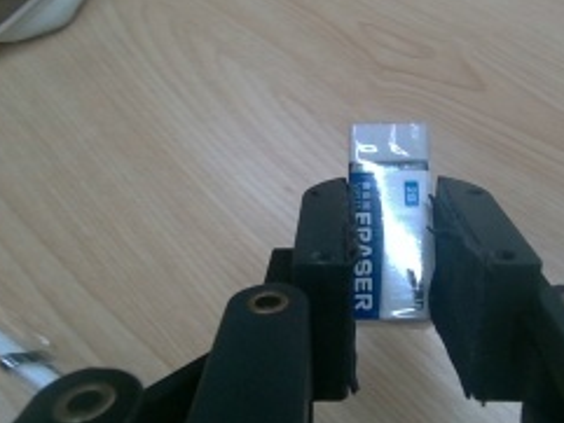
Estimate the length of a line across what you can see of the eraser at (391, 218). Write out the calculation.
Physical size: about 3.5 cm
Edge pixels: (391, 125), (391, 319)
Apparent size = 319 - 125 = 194 px
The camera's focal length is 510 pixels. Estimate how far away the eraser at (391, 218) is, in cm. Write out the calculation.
Distance = focal length * physical size / apparent size = 510 * 3.5 / 194 = 9.2 cm
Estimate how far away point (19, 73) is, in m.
0.227
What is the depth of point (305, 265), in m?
0.073
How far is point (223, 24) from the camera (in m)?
0.227
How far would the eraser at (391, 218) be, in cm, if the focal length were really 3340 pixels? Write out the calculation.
Distance = focal length * physical size / apparent size = 3340 * 3.5 / 194 = 60.3 cm
